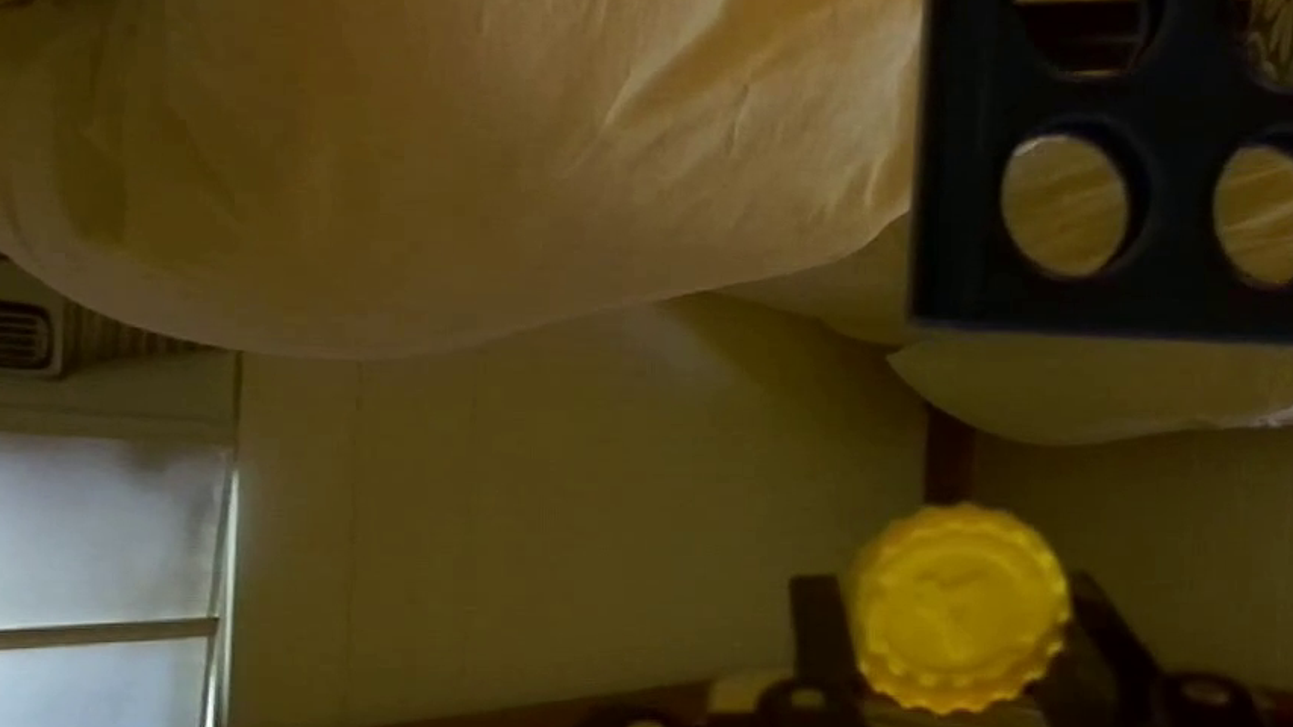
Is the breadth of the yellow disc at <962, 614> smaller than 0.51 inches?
no
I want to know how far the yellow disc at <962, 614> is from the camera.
6.0 inches
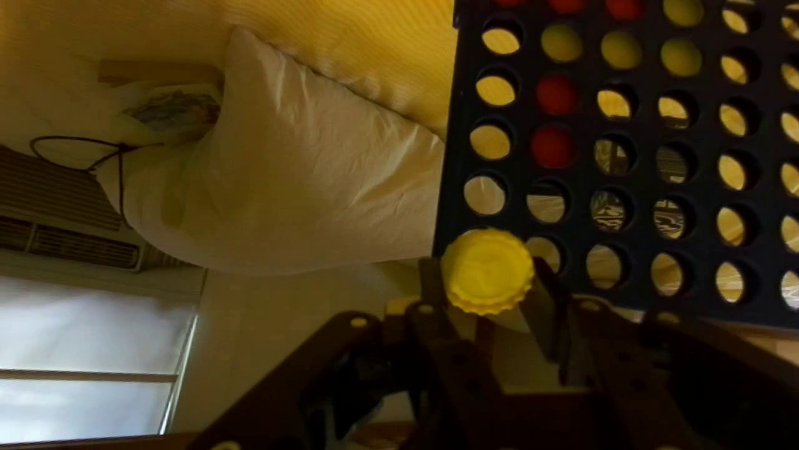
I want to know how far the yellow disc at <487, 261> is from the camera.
5.8 inches
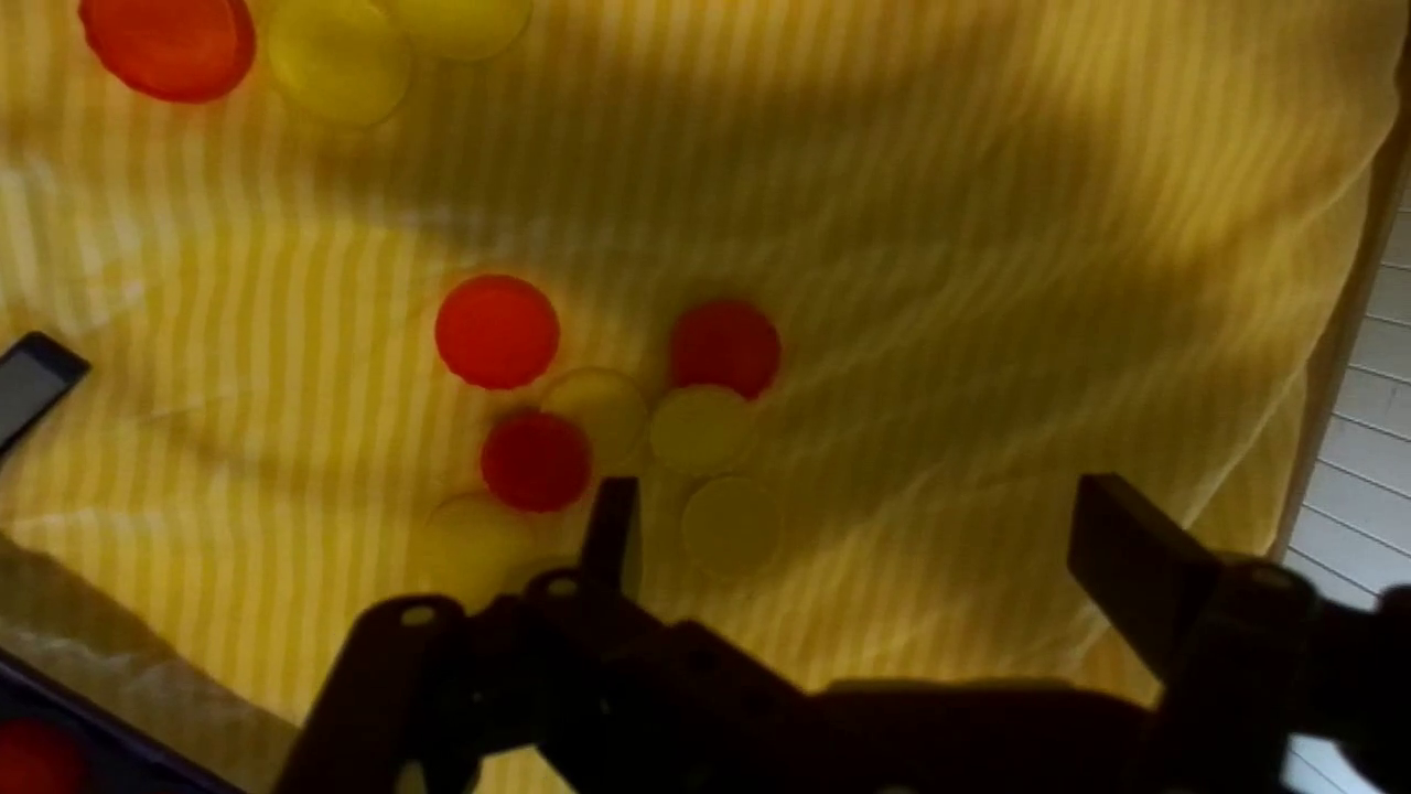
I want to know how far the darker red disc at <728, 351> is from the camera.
8.8 inches
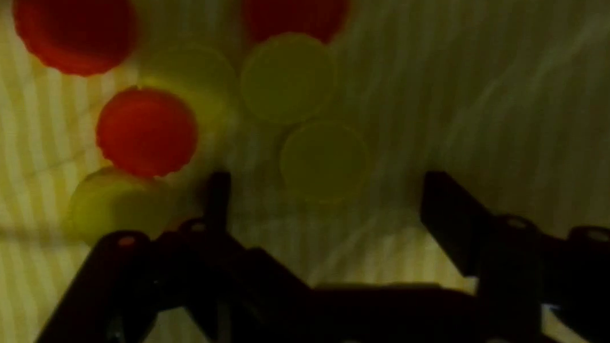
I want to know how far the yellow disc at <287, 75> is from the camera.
5.1 inches
